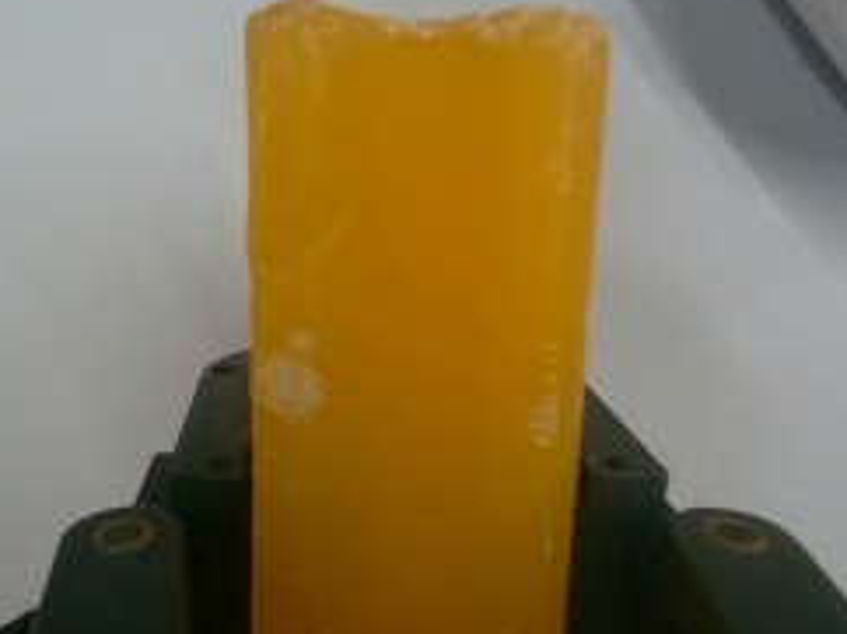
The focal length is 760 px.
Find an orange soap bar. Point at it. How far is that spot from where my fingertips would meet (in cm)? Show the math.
Where the fingertips would meet: pixel (377, 411), depth ≈ 11.2 cm
Orange soap bar: pixel (425, 120), depth ≈ 6.6 cm
Forward = object depth - fingertip depth = 6.6 - 11.2 = -4.6 cm
Right of the fingertips ≈ 0.1 cm
Down from the fingertips ≈ -2.8 cm
Straight-line distance = √(forward² + right² + down²) = √((-4.6)² + 0.1² + (-2.8)²) = 5.4 cm
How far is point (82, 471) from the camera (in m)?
0.18
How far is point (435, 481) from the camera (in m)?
0.07
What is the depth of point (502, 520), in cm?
7.2
